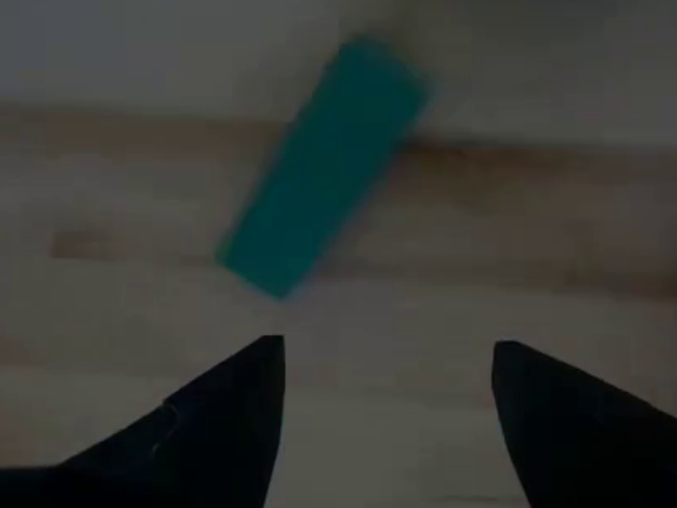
How far does the spot at [120, 120] sit from the spot at [98, 67] (cm)?
1.5 cm

How far are the spot at [533, 161] and the spot at [614, 5] from each other (cm)?
4.0 cm

what depth is the spot at [533, 161] at
(in cm)
14.4 cm

Give the depth of the spot at [339, 239] relative to the camera. (in cm)
16.1 cm

The spot at [120, 120] — depth (cm)?
15.4 cm

how far away is the spot at [98, 67] from the camera in this shot
(in cm)
14.8 cm

